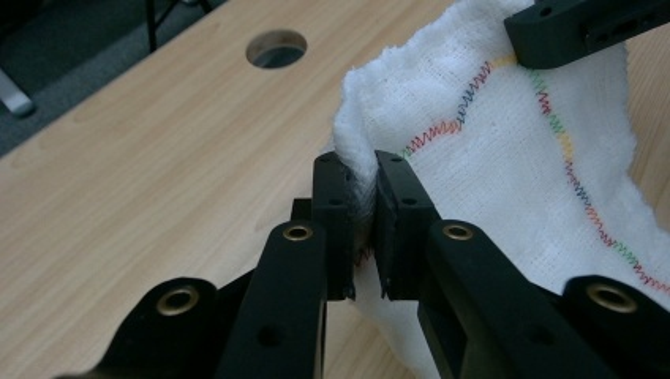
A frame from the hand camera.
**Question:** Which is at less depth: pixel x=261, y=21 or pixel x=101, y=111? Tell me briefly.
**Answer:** Of pixel x=101, y=111 and pixel x=261, y=21, the one nearer the lens is pixel x=101, y=111.

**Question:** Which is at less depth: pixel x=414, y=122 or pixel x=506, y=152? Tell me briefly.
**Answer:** Of pixel x=506, y=152 and pixel x=414, y=122, the one nearer the lens is pixel x=414, y=122.

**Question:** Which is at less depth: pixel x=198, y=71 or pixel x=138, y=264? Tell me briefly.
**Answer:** Of pixel x=138, y=264 and pixel x=198, y=71, the one nearer the lens is pixel x=138, y=264.

